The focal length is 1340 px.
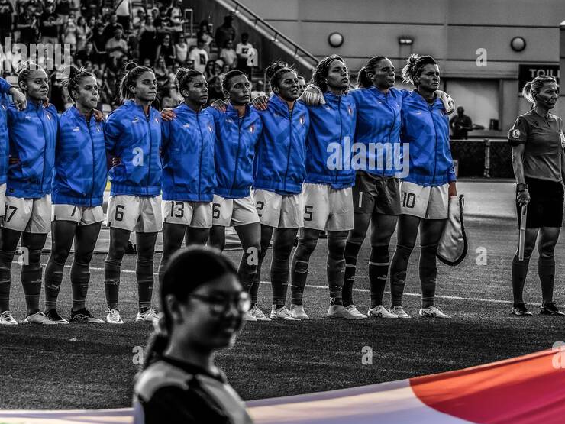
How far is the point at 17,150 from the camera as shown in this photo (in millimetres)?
10402

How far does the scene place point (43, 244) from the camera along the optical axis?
10542 millimetres

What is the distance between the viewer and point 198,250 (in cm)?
333

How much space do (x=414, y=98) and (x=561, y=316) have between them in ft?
7.15

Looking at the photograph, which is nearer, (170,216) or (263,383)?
(263,383)

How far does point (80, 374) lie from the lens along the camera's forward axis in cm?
830

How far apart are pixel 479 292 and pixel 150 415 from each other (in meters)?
10.3

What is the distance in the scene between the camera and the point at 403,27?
39.3 meters

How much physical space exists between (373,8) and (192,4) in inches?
265

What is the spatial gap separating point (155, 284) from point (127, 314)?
2.01 metres

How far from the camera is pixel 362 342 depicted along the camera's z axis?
31.6ft

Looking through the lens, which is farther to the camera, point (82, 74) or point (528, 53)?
point (528, 53)

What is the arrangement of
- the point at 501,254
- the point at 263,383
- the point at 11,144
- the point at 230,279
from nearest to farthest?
the point at 230,279 → the point at 263,383 → the point at 11,144 → the point at 501,254

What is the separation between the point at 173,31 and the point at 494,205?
26.1 feet

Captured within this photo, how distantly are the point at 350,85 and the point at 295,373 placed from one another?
363 cm

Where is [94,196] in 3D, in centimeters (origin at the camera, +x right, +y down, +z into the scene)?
(-148, -12, 1072)

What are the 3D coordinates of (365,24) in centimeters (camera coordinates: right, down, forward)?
(243, -552, 3926)

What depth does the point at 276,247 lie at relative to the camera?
11038 mm

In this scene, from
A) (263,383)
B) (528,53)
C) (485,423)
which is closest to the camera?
(485,423)

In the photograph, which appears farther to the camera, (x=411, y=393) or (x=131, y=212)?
(x=131, y=212)

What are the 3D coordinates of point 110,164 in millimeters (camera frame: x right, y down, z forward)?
(-1388, -383, 10942)

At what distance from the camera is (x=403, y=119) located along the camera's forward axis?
438 inches

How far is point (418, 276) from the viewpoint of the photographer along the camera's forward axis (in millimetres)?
14899
